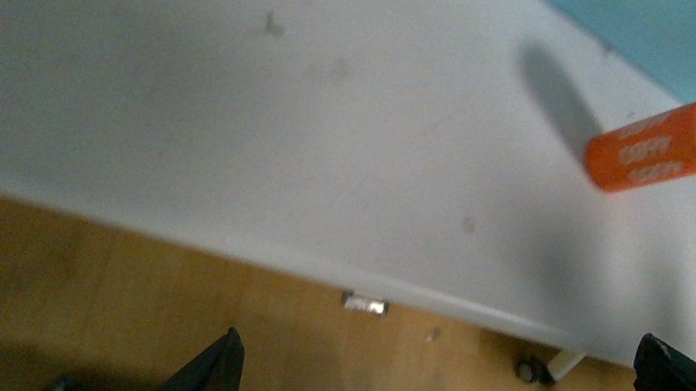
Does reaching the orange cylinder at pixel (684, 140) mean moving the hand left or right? I'm going with right.
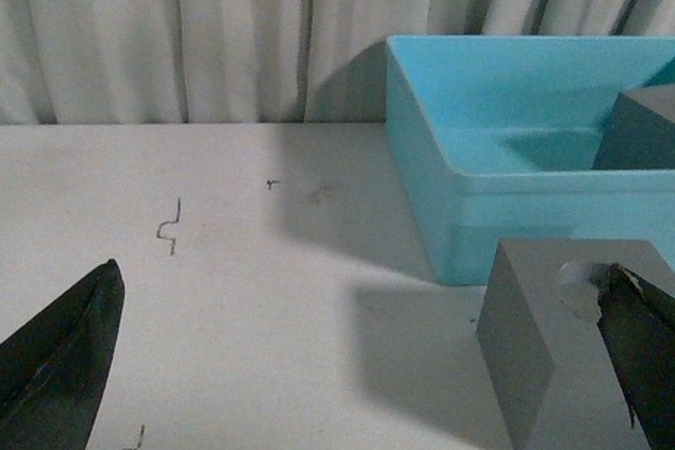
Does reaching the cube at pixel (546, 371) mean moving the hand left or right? I'm going with right.
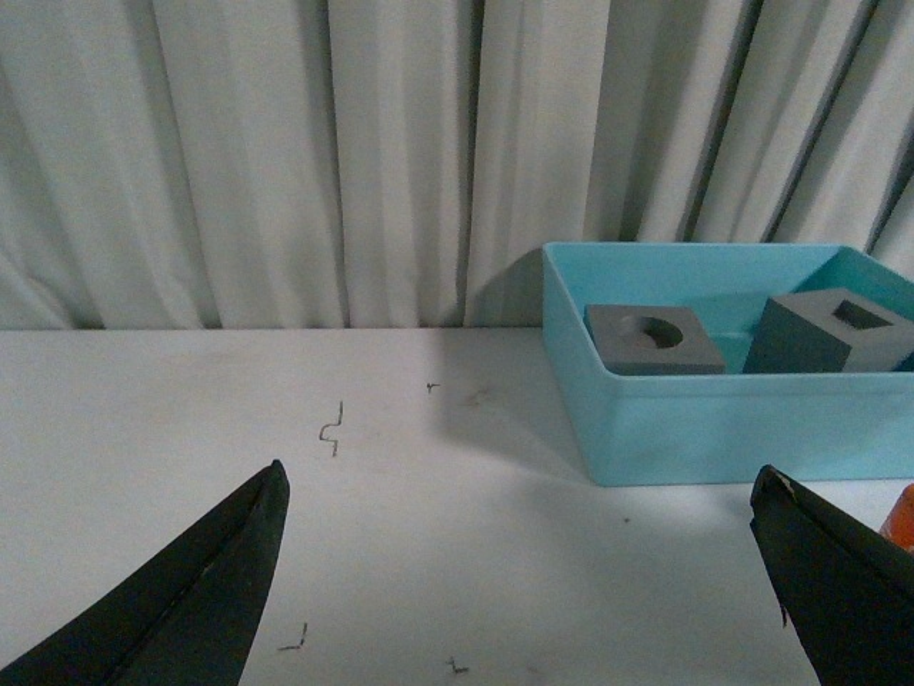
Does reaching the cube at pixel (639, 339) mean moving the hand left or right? I'm going with right.
